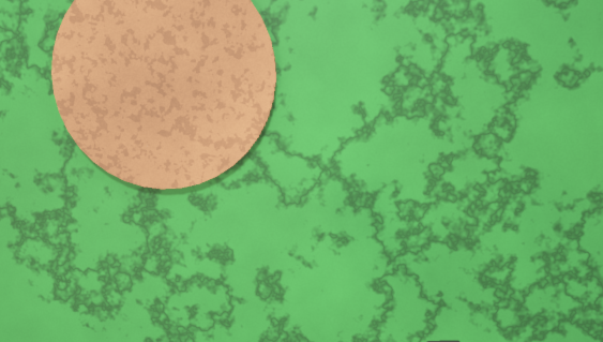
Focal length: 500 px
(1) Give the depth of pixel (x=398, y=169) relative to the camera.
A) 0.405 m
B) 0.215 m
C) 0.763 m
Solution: B
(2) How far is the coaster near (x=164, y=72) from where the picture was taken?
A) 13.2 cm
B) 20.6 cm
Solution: B
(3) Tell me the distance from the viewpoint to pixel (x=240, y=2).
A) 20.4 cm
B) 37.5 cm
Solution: A
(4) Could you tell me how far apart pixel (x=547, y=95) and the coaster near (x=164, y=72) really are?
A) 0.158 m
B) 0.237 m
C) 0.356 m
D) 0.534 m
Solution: A
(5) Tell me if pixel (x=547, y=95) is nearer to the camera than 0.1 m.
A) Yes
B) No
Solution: B
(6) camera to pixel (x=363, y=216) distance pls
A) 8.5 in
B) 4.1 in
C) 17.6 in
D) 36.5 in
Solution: A
